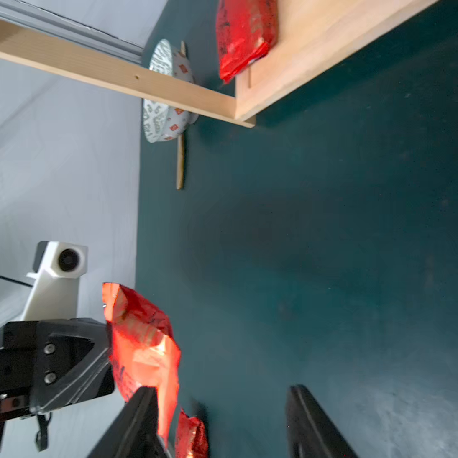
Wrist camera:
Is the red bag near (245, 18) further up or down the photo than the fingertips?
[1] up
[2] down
[1] up
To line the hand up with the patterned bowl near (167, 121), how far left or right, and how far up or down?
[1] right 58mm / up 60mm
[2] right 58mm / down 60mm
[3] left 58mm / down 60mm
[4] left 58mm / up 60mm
[4] left 58mm / up 60mm
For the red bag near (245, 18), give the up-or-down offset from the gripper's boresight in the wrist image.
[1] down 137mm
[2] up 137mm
[2] up 137mm
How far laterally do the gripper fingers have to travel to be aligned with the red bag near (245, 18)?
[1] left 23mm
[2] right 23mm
[2] right 23mm
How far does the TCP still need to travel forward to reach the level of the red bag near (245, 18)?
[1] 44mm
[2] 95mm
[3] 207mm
[3] 207mm
